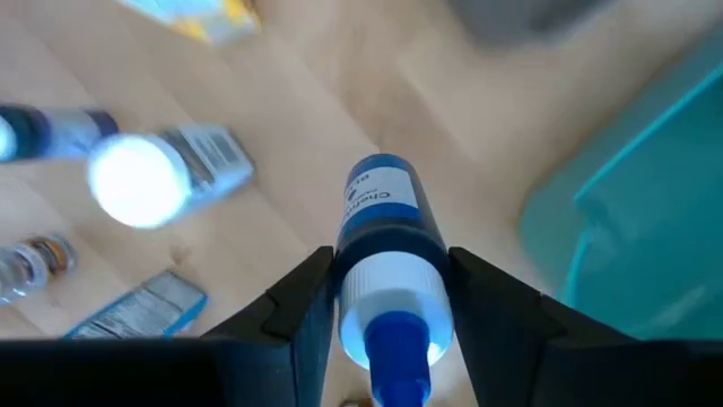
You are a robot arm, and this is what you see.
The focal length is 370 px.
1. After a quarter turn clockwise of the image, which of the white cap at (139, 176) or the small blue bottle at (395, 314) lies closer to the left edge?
the small blue bottle
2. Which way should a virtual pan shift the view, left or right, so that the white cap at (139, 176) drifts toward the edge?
right
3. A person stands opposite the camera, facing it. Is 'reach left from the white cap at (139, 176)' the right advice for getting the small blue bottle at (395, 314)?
yes
